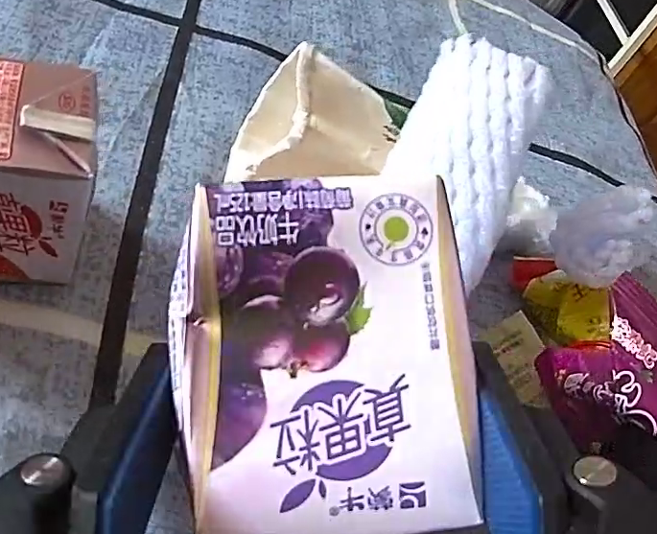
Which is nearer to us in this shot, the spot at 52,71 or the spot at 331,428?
The spot at 331,428
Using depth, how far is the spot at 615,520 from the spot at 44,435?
0.126 m
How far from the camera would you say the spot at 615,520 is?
0.069 m
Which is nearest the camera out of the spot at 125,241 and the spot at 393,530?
The spot at 393,530
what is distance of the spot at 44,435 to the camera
0.132 m
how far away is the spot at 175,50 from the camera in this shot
0.228 m
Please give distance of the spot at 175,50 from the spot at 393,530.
0.204 m
